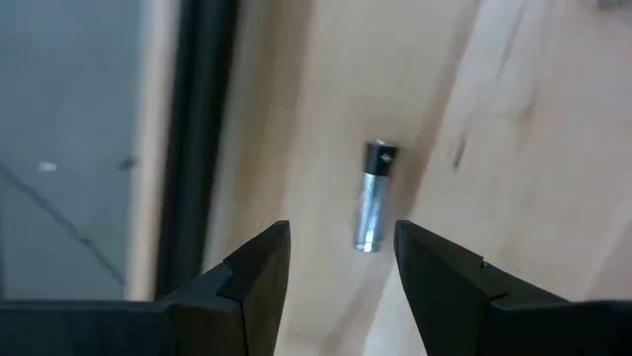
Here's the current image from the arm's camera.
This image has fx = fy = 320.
claw tip to the black edge rail distance: 8.0 centimeters
